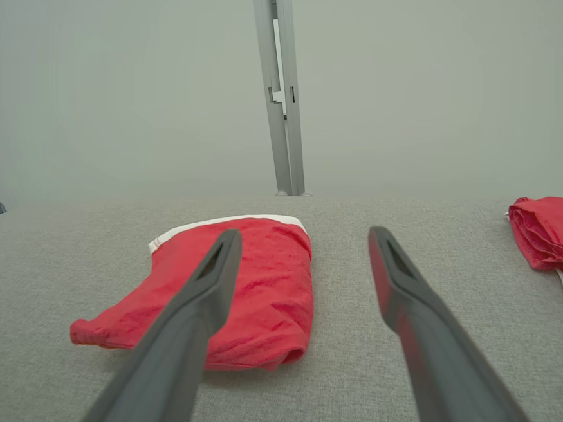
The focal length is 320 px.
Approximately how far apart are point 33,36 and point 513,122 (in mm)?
1178

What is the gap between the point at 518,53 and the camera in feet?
1.969

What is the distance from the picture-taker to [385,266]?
0.088 metres

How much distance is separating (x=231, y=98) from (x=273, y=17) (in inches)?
7.99

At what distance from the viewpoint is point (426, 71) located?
0.652 meters

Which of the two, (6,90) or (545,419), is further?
(6,90)

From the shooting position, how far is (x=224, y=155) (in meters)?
0.855

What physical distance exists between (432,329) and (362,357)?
0.603ft

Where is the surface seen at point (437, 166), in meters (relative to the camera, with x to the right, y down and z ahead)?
(0.372, -0.104, 0.737)

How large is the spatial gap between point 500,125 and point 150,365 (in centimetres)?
81.6

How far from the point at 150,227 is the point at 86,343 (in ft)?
0.792

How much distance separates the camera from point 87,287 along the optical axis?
34.0cm

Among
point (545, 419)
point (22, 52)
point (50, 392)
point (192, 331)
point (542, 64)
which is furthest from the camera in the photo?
point (22, 52)

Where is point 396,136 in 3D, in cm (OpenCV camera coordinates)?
(26.7, -17.3, 72.6)

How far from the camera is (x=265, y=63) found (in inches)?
28.61

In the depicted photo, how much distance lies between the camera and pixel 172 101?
814 millimetres

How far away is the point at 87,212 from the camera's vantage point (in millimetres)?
534

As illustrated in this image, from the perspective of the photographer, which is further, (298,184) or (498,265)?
(298,184)

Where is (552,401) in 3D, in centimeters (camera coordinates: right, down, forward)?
(17.2, 12.2, 18.7)

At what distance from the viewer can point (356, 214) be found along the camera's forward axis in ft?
1.390

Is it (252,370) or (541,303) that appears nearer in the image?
(252,370)

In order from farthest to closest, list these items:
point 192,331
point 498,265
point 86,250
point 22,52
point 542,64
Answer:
point 22,52
point 542,64
point 86,250
point 498,265
point 192,331

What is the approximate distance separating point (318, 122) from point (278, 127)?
104 millimetres
